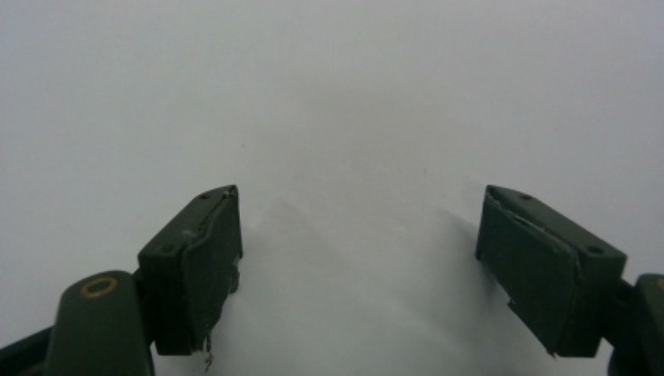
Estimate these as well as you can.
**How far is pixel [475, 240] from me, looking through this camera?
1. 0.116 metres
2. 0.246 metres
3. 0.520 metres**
1

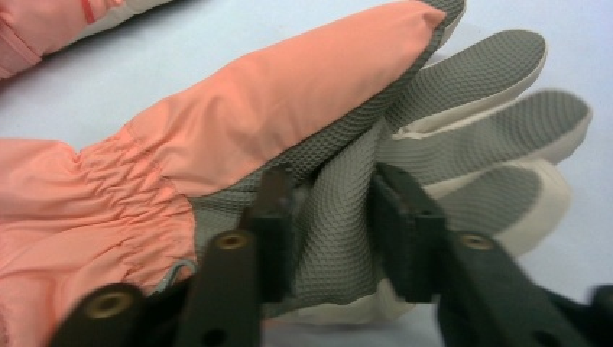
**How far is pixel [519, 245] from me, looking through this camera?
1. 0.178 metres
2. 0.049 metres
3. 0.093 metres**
3

